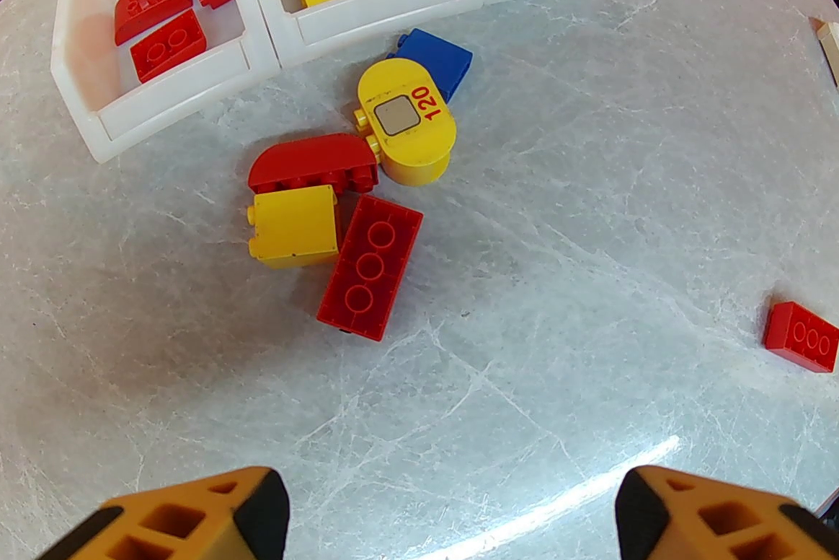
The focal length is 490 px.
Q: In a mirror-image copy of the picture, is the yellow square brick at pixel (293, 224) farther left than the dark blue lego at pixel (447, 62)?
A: no
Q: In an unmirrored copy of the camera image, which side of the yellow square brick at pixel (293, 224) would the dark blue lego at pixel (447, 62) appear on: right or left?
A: right
